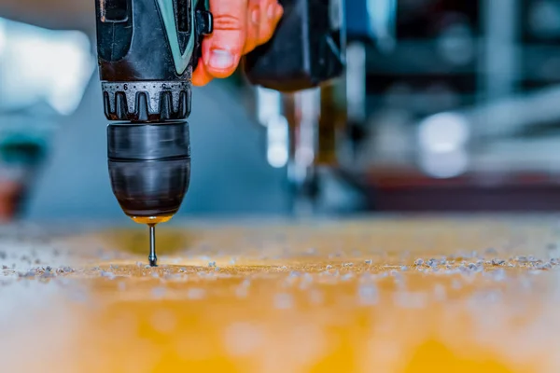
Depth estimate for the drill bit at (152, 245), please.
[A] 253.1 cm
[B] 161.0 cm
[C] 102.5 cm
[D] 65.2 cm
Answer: D
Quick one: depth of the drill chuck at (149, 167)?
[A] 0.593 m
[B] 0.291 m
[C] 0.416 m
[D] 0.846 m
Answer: A
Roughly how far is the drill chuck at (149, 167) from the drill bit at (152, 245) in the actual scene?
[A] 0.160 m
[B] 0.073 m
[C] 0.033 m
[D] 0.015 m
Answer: B
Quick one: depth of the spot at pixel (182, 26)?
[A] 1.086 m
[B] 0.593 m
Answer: B
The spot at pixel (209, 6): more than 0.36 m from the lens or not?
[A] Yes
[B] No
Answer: A
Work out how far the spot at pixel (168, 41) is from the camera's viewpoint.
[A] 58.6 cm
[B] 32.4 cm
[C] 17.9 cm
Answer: A
